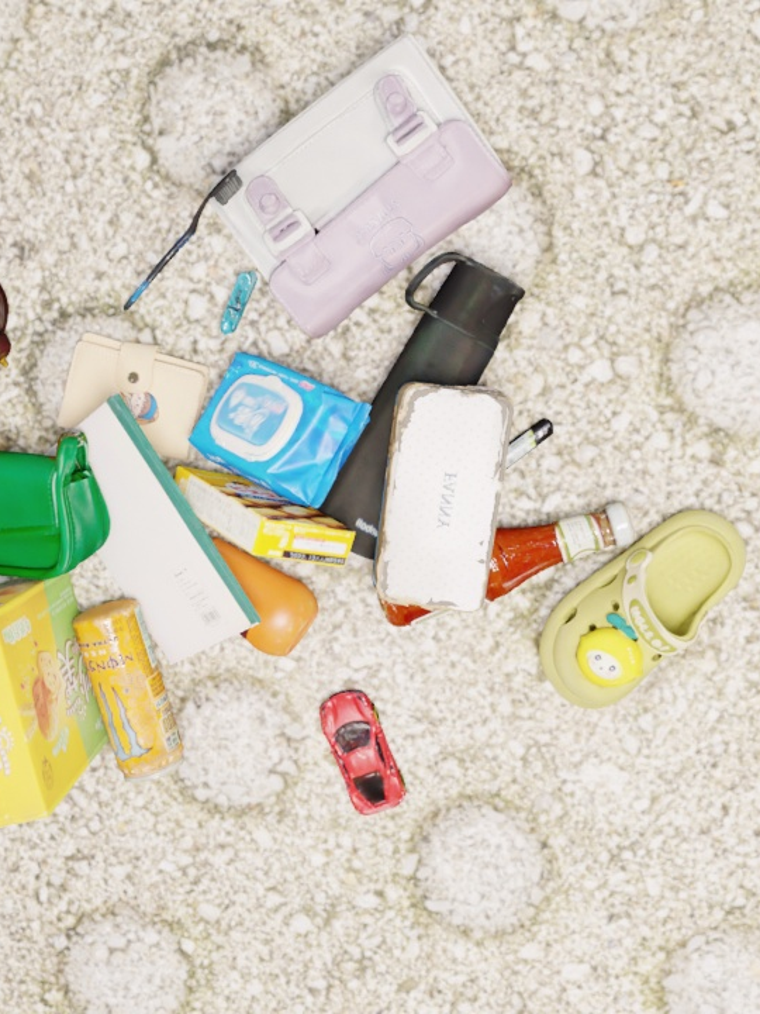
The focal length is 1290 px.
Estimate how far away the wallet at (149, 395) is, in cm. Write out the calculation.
Edges: (67, 373), (199, 417)
Physical size ~ 11.5 cm
Apparent size = sqrt((199 - 67)**2 + (417 - 373)**2) = 139 px
Depth = focal length * physical size / apparent size = 1290 * 11.5 / 139 = 106.7 cm
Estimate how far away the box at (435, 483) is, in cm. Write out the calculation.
Edges: (459, 385), (428, 610)
Physical size ~ 17.1 cm
Apparent size = sqrt((459 - 428)**2 + (610 - 385)**2) = 227 px
Depth = focal length * physical size / apparent size = 1290 * 17.1 / 227 = 97.2 cm
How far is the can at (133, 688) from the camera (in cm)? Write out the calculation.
Edges: (100, 604), (156, 773)
Physical size ~ 15.0 cm
Apparent size = sqrt((156 - 100)**2 + (773 - 604)**2) = 178 px
Depth = focal length * physical size / apparent size = 1290 * 15.0 / 178 = 108.7 cm
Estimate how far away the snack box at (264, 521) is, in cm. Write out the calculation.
Edges: (174, 479), (348, 557)
Physical size ~ 14.8 cm
Apparent size = sqrt((348 - 174)**2 + (557 - 479)**2) = 191 px
Depth = focal length * physical size / apparent size = 1290 * 14.8 / 191 = 100.0 cm
